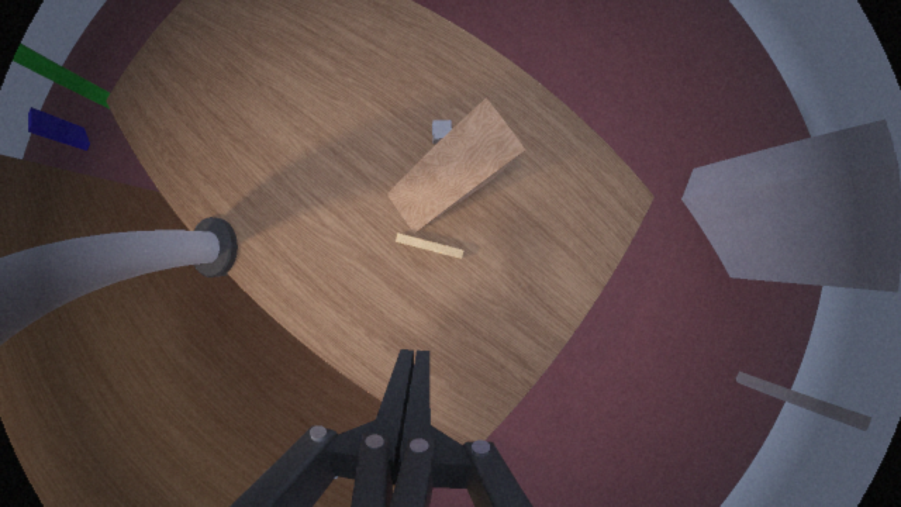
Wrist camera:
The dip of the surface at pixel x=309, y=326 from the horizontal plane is 0°.
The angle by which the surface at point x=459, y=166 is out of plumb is 43°.
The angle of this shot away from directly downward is 7°.
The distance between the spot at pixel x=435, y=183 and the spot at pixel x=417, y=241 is 7.6 centimeters.
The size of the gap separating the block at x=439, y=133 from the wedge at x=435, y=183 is 1.1 centimeters.
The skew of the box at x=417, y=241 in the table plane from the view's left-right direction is 15°.
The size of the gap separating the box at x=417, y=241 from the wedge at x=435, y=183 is 0.6 centimeters.
